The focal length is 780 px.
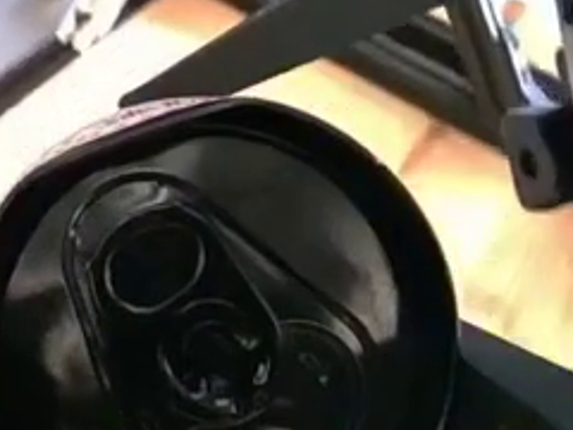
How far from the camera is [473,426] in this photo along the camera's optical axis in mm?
88

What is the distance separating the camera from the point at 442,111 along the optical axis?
50.4 cm

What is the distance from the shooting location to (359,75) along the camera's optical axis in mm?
511

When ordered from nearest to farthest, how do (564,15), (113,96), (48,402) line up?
(48,402) → (564,15) → (113,96)

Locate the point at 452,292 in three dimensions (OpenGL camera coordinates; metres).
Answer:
(0.018, -0.009, -0.092)

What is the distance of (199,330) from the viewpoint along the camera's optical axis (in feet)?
0.291

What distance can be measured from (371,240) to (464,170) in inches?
15.66

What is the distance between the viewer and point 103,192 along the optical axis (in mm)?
87

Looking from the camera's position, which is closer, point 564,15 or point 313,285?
point 313,285

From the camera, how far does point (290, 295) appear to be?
9.1cm

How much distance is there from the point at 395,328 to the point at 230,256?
21 mm

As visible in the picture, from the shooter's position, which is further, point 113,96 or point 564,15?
point 113,96

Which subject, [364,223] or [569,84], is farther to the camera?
[569,84]

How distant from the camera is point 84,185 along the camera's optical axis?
0.086 metres

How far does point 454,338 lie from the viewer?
91mm

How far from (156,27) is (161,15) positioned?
1.3 centimetres

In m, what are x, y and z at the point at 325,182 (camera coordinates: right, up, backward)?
(0.004, 0.004, -0.092)

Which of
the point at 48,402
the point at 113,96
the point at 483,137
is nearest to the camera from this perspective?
the point at 48,402

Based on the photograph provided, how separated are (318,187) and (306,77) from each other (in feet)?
1.351

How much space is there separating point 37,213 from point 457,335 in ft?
0.163

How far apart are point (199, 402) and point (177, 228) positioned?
0.020 m

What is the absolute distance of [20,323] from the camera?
0.086 m

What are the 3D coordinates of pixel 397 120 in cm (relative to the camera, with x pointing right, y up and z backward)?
(6.4, 5.7, -49.2)
